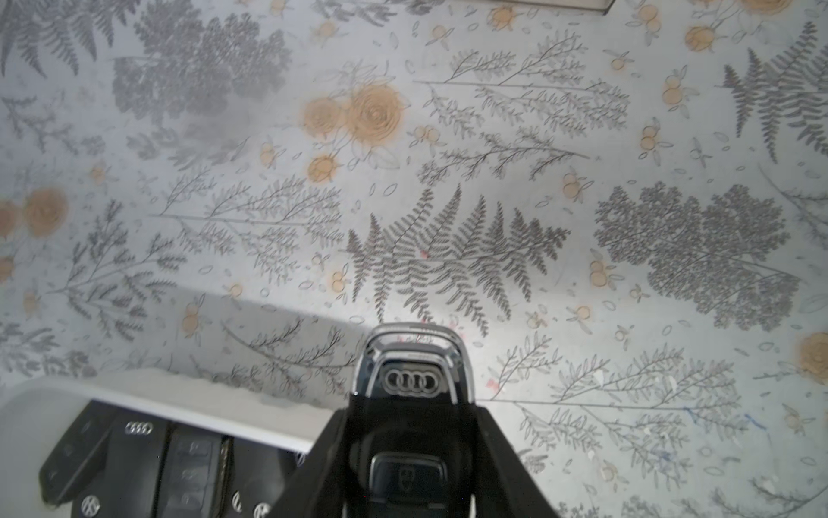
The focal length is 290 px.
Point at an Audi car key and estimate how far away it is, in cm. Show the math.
Pixel: (136, 450)
Endpoints: (106, 461), (161, 471)
Apparent span = sqrt((161 - 106)**2 + (471 - 461)**2) = 56 px
Physical span ~ 3.4 cm
Depth = focal length * physical span / apparent span = 290 * 3.4 / 56 = 17.6 cm
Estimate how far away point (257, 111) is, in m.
0.23
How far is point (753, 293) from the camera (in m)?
0.19
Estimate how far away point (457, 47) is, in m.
0.22
